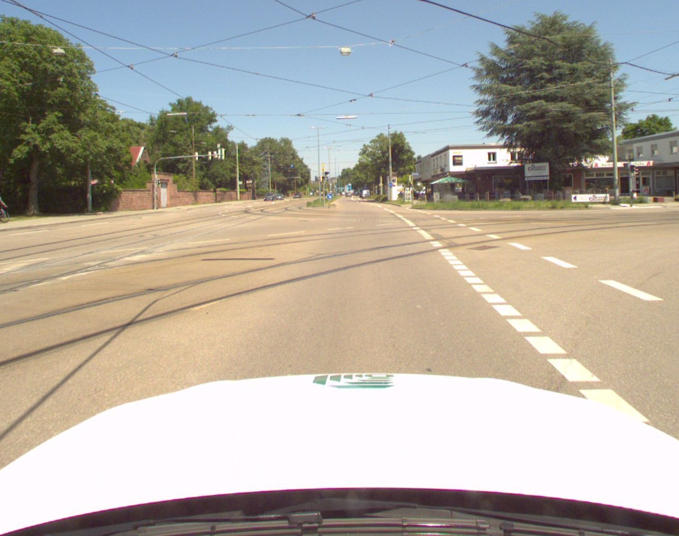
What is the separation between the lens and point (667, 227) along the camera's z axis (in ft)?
58.7

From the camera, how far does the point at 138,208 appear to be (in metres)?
48.8

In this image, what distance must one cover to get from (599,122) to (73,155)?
42079mm

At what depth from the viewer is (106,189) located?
138 feet

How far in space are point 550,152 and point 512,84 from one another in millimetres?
7801

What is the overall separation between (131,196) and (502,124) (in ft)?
123

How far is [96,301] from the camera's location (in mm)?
7498

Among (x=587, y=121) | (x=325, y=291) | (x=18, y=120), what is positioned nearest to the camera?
(x=325, y=291)

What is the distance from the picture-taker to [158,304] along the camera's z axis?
713 cm

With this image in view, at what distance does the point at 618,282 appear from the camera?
26.9 feet

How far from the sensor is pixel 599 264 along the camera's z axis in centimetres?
992

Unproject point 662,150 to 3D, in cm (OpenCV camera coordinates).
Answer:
(3515, -1261, 5209)

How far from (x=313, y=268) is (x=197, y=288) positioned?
2.64 meters

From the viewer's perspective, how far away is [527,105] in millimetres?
42025

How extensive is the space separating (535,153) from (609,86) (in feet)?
29.7

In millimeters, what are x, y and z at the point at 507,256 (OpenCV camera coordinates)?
(3781, -273, 11177)

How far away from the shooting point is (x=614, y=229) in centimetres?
1731

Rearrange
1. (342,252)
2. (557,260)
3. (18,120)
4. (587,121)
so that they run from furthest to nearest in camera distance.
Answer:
(587,121) > (18,120) > (342,252) > (557,260)

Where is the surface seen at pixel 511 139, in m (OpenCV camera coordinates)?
(16.80, -12.37, 46.96)

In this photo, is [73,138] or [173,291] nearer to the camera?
[173,291]

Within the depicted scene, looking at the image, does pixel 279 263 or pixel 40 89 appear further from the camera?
pixel 40 89

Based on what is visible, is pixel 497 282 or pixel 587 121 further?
pixel 587 121

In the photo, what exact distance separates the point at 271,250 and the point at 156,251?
3423 millimetres
